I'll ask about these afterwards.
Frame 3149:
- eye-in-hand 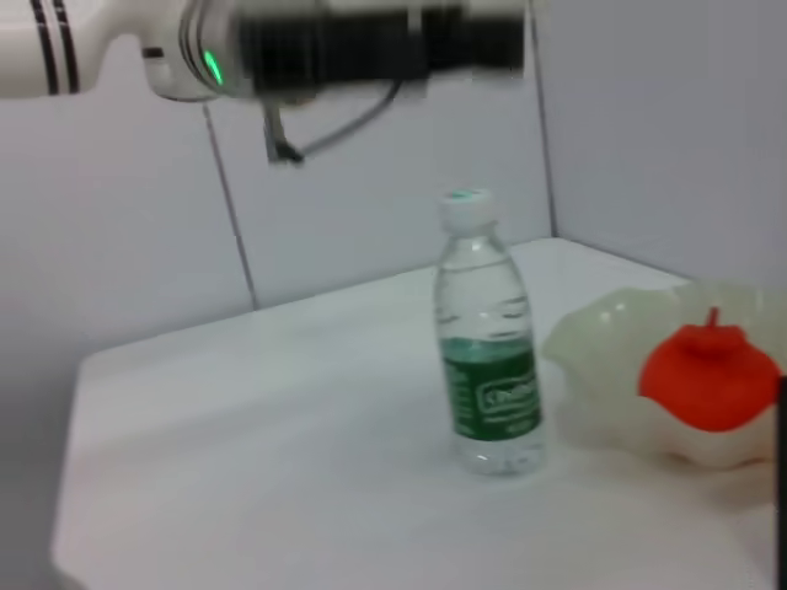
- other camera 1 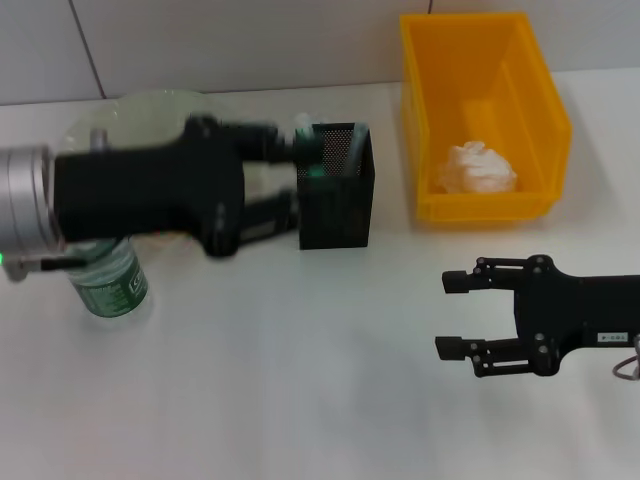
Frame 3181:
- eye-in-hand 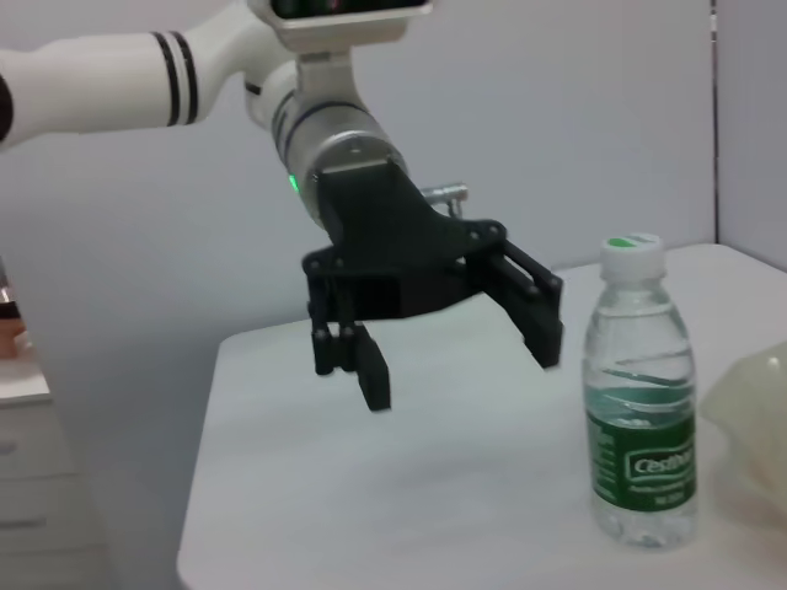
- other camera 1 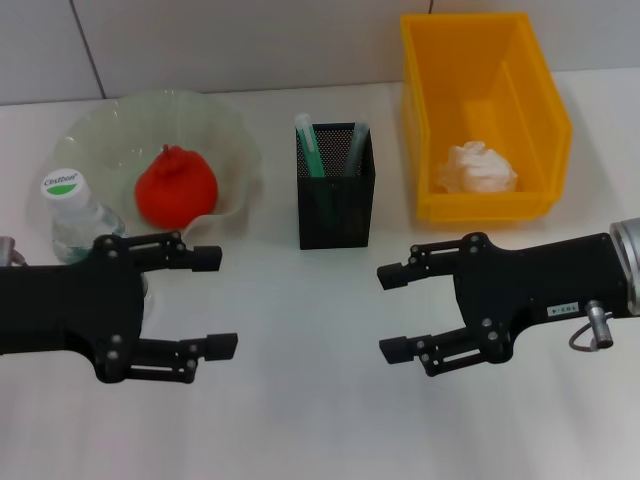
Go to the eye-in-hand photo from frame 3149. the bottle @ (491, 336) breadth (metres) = 0.058
